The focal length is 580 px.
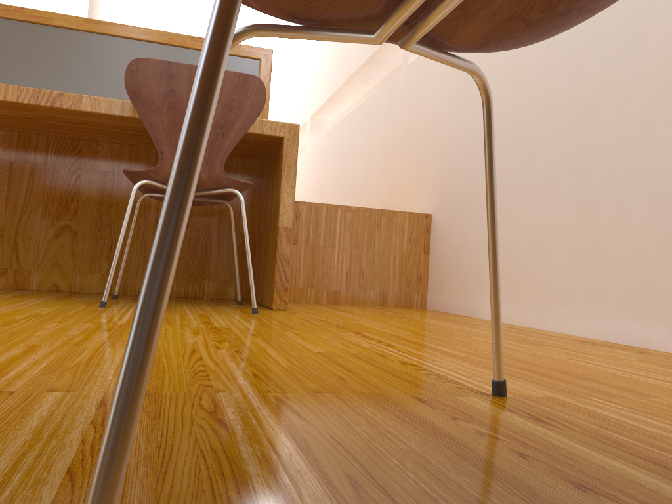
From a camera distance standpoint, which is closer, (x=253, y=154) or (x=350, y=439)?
(x=350, y=439)

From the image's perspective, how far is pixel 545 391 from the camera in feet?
2.39

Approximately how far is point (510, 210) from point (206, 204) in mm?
1027

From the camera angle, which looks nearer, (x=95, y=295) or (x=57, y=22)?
(x=95, y=295)

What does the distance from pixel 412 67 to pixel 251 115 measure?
1.45 metres

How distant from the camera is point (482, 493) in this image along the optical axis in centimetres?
36

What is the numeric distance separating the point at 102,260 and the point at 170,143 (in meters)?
0.72

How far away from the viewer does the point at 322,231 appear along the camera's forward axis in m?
2.41

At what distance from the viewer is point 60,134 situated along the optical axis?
6.78 feet

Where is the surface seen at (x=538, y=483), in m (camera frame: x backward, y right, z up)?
(-0.39, 0.14, -0.15)

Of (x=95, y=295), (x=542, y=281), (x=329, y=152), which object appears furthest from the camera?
(x=329, y=152)

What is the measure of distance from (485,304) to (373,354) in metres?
1.21

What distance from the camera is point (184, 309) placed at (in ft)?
5.44

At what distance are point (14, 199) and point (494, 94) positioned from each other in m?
1.76

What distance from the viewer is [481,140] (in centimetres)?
219

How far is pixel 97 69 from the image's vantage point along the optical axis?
2188mm

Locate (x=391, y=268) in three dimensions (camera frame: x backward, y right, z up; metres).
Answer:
(-2.50, 0.24, -0.07)

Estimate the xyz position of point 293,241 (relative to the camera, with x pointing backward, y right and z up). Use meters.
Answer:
(-2.38, -0.18, 0.04)

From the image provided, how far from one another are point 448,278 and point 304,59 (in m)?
4.37

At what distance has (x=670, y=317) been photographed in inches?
51.7

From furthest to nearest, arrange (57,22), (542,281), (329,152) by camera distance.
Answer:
(329,152) → (57,22) → (542,281)

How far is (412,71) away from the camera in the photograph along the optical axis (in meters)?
2.89

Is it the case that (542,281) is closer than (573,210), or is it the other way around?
(573,210)
